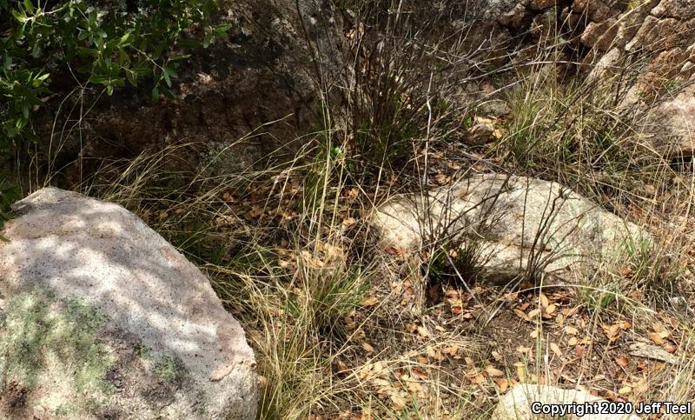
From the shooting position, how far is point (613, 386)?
120 inches

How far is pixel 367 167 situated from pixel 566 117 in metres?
1.37

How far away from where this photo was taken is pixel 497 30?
4.87m

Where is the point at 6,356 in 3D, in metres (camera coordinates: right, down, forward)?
(-1.08, 0.46, 2.09)

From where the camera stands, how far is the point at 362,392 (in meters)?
2.92

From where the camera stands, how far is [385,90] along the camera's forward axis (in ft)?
12.1

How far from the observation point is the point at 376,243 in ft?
11.9

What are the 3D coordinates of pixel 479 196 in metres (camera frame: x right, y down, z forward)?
(0.76, -0.08, 3.82)

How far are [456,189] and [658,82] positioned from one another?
6.15ft

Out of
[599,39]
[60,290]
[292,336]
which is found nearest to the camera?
[60,290]

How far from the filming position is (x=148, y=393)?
80.2 inches

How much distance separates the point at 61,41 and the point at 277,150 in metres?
1.19

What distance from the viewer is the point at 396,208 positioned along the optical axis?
3.74 metres

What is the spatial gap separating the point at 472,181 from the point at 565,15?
185 cm

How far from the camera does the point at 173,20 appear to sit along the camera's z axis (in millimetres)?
3260

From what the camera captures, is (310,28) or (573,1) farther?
(573,1)

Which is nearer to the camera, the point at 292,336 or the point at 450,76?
the point at 292,336

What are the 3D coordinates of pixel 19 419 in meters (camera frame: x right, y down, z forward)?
(-1.00, 0.64, 2.02)

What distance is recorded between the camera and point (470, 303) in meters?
3.48

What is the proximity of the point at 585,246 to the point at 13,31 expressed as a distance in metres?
3.08

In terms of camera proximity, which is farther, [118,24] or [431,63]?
[431,63]

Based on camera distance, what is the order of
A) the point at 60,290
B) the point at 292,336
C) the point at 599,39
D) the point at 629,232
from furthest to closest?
1. the point at 599,39
2. the point at 629,232
3. the point at 292,336
4. the point at 60,290

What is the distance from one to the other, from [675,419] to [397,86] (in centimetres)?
217
